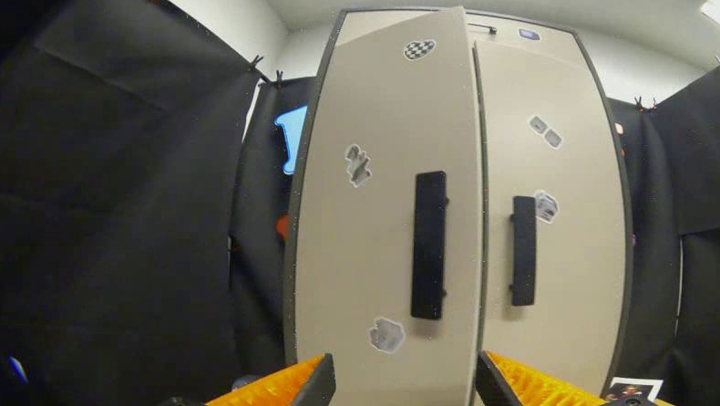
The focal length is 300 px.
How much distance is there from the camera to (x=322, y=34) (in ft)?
5.81

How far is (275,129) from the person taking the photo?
1.18 meters

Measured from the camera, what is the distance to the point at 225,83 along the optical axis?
95.8 centimetres

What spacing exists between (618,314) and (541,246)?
0.671 feet

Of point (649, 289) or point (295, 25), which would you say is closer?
point (649, 289)

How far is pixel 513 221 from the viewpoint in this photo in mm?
287

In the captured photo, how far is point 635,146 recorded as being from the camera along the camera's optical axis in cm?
78.4

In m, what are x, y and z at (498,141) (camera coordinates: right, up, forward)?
(0.161, 0.087, 0.319)

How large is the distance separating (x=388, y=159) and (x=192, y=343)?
88.8cm

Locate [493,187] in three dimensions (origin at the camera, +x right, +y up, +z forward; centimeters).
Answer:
(14.9, 2.2, 30.9)

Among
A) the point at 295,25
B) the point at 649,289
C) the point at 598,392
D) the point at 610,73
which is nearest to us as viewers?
the point at 598,392

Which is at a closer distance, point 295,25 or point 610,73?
point 610,73

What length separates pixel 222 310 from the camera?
917 mm

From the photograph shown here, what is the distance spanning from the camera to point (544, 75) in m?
0.34

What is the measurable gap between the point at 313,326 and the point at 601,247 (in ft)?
1.33

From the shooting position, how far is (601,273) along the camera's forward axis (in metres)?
0.29

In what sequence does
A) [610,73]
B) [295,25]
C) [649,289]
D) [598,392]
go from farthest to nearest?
[295,25]
[610,73]
[649,289]
[598,392]

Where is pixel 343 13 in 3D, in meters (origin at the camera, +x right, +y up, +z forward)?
(-0.063, 0.471, 0.517)

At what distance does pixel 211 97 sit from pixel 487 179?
0.99 meters

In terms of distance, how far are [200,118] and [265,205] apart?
0.45m

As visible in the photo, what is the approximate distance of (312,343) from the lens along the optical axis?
1.121ft

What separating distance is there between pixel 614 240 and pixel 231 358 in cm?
119.0

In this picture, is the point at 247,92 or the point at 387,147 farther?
the point at 247,92
